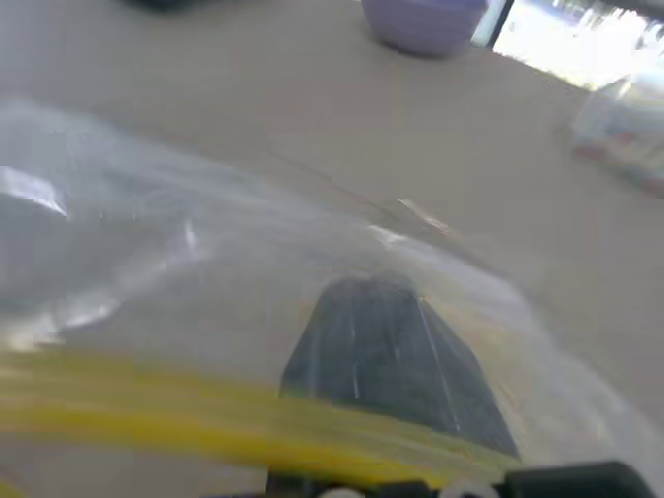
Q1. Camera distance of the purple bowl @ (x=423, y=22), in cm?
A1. 35.5 cm.

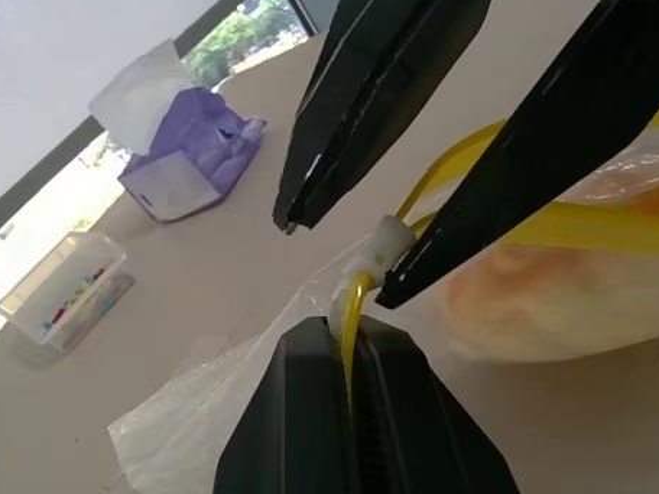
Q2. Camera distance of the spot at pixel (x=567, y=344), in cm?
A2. 16.4 cm.

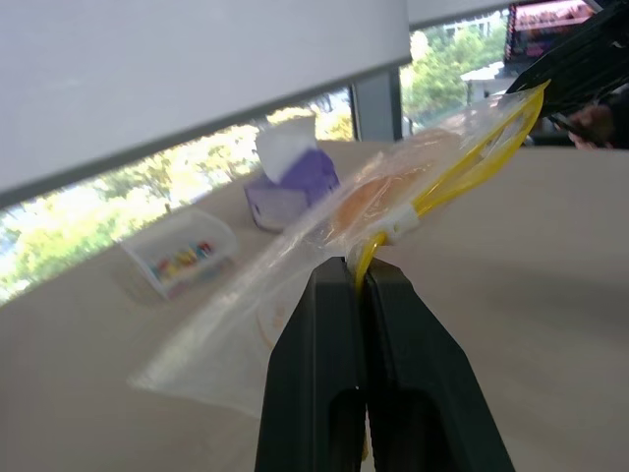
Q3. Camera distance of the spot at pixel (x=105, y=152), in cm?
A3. 65.8 cm.

